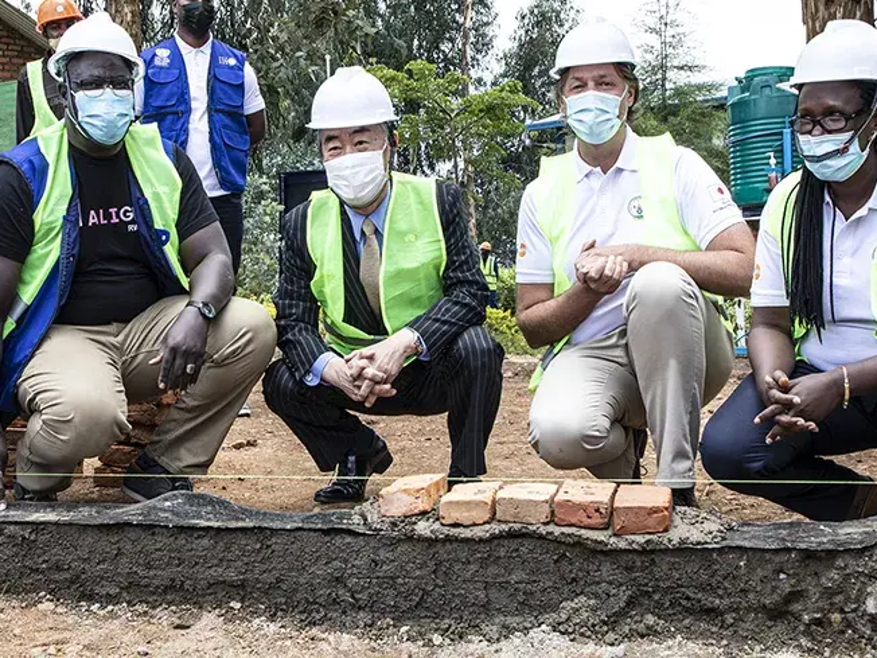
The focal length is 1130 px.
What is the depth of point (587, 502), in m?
2.521
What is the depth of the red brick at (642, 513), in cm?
247.5
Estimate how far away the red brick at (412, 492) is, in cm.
266.2
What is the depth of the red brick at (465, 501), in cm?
259.6
